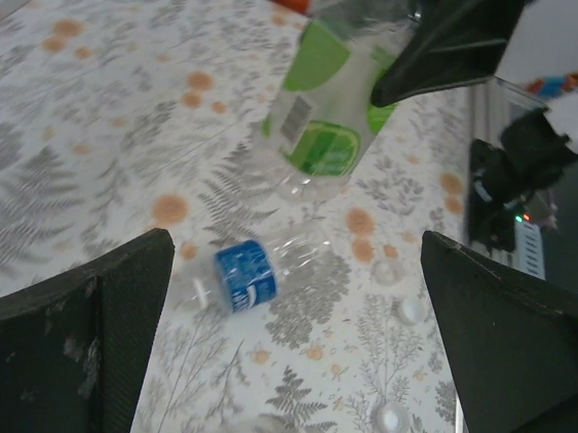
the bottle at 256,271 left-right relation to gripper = Left
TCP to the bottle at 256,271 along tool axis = 0.106 m
